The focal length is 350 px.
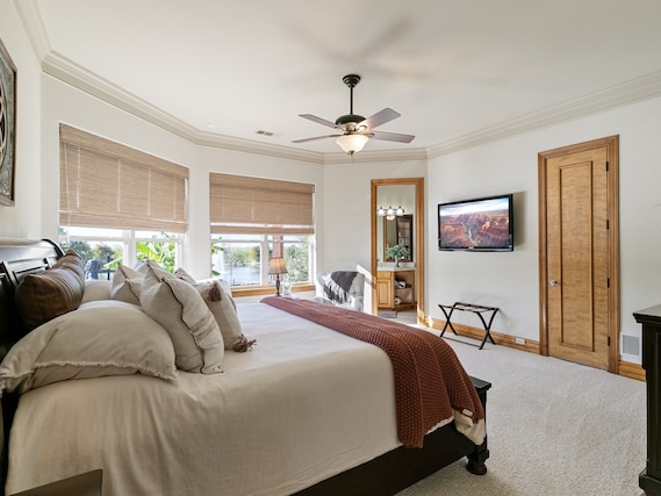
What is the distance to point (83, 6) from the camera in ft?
7.61

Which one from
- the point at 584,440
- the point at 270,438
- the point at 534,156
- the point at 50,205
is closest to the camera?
the point at 270,438

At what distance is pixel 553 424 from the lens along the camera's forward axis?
2.51 metres

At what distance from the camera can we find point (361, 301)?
4742 mm

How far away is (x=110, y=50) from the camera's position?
111 inches

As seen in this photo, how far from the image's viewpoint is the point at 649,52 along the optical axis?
2780 mm

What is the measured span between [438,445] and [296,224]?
405 cm

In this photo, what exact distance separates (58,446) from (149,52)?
2.85 metres

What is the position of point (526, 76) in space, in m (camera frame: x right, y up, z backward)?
(1.82, 1.59, -3.18)

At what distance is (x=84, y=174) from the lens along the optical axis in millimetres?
3315

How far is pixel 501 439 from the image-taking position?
2336 millimetres

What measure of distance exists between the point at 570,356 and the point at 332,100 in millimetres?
3894

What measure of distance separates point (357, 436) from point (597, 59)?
3505 mm

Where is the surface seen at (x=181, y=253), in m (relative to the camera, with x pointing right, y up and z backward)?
(-1.90, -0.07, -4.55)

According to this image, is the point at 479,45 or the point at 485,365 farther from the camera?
the point at 485,365

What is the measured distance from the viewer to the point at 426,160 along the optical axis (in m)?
5.52

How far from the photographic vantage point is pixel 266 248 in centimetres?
535

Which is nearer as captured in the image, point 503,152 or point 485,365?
point 485,365

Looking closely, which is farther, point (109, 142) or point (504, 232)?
point (504, 232)

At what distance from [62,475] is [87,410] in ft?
0.59

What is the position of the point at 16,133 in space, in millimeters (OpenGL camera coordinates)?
(-1886, 693, -2171)

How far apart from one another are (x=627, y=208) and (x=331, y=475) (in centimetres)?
379

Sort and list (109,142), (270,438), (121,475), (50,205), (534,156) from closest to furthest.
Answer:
(121,475)
(270,438)
(50,205)
(109,142)
(534,156)
